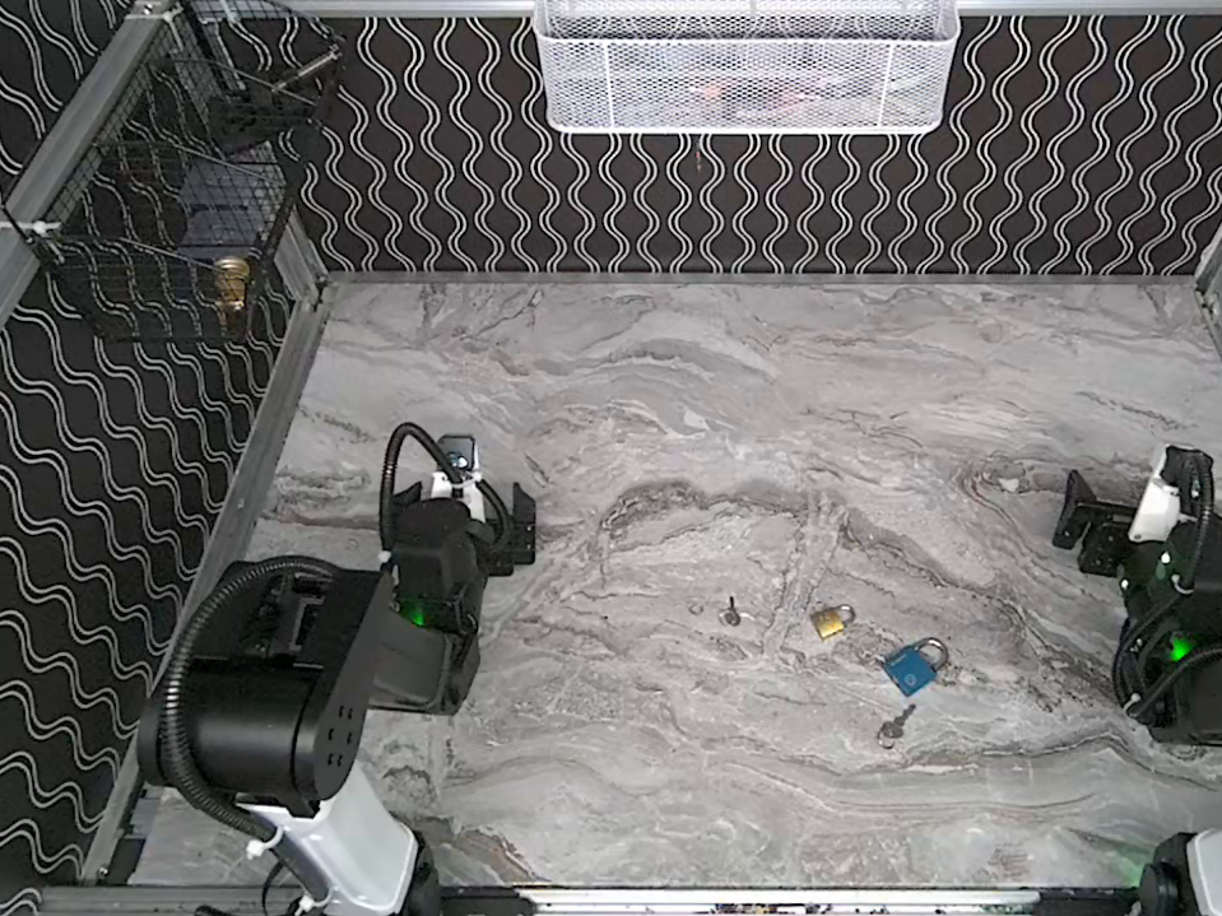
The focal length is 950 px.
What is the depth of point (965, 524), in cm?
100.2
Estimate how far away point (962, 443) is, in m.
1.066
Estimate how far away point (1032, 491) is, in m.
1.030
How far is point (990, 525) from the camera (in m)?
1.002
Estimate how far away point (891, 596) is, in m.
0.954
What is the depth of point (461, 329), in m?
1.170
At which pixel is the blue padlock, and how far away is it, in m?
(916, 668), 0.899 m
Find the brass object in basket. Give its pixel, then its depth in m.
(230, 269), 0.826 m
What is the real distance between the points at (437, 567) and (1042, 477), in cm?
65.3
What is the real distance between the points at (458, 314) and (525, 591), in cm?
40.1
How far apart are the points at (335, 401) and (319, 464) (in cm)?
8.9
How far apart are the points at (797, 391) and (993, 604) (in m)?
0.322
